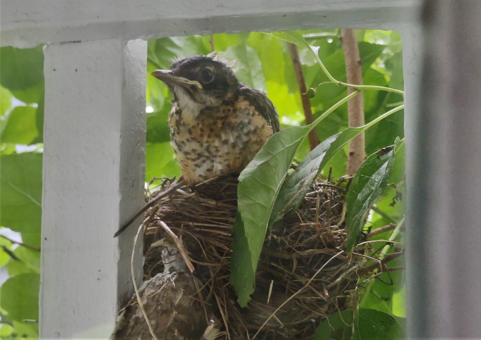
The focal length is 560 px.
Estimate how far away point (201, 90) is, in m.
0.39
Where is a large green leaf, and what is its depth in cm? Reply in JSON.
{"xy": [263, 199], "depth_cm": 29.8}
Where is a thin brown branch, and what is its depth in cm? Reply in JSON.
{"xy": [355, 101], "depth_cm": 43.2}
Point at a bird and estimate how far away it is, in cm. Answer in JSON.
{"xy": [214, 118], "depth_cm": 38.3}
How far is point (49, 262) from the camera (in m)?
0.32
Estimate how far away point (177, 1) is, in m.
0.30
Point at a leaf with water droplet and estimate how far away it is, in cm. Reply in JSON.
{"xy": [367, 189], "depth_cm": 30.9}
